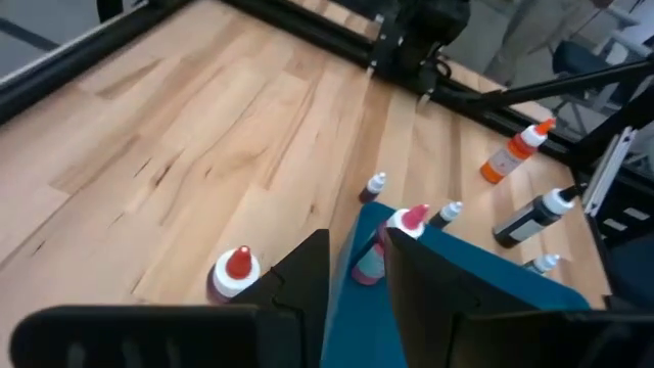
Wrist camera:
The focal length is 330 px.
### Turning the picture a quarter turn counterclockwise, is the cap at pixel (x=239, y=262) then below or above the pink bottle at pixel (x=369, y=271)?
below

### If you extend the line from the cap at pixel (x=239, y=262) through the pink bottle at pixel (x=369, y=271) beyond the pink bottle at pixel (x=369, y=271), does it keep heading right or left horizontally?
right

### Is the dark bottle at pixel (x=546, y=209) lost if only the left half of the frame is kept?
yes

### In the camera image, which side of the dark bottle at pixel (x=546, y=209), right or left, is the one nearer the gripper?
left

